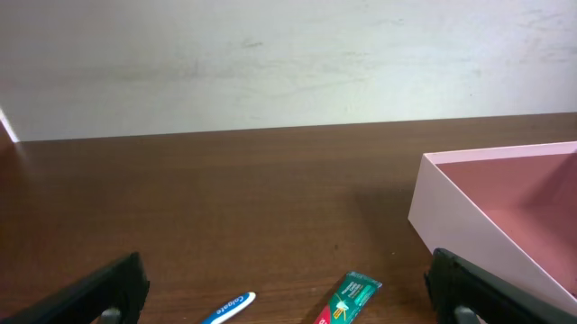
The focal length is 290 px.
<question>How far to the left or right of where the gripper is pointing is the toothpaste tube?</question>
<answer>right 0.065 metres</answer>
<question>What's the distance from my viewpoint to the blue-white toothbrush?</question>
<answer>around 0.262 metres</answer>
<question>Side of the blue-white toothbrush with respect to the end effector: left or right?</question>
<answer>left</answer>
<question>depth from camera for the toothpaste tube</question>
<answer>around 0.269 metres</answer>
